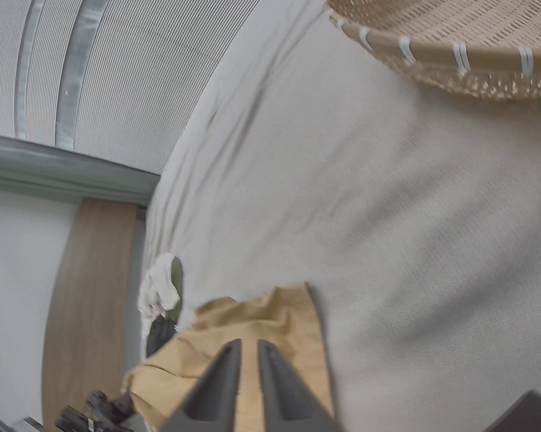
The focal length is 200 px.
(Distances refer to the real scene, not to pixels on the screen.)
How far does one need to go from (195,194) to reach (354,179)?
16.84 inches

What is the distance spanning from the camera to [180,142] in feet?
3.089

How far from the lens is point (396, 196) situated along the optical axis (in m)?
0.152

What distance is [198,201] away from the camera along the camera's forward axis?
0.487 meters

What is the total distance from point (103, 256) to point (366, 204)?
1272 mm

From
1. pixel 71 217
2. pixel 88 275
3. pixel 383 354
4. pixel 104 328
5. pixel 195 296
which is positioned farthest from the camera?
pixel 71 217

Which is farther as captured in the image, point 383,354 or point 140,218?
point 140,218

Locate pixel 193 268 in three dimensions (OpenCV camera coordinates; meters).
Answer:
(-0.178, 0.120, 0.442)

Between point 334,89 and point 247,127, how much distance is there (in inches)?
7.54

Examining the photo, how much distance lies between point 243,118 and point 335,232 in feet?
1.048

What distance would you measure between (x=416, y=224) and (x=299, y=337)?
0.441ft

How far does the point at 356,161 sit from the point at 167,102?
115.3 centimetres

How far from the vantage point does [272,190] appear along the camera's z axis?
0.281 m

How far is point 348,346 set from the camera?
0.148 metres

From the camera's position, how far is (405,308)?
12.4 centimetres

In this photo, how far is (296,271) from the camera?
216mm

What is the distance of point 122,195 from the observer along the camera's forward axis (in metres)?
1.147

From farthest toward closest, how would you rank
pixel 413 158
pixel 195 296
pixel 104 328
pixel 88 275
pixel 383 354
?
pixel 88 275
pixel 104 328
pixel 195 296
pixel 413 158
pixel 383 354

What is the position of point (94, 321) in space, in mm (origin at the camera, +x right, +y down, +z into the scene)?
(-827, 488, 679)

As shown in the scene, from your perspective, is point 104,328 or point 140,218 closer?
point 104,328

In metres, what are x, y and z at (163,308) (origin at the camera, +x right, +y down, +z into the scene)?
(-0.301, 0.259, 0.492)

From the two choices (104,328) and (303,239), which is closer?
(303,239)

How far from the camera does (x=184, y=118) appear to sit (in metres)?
1.049
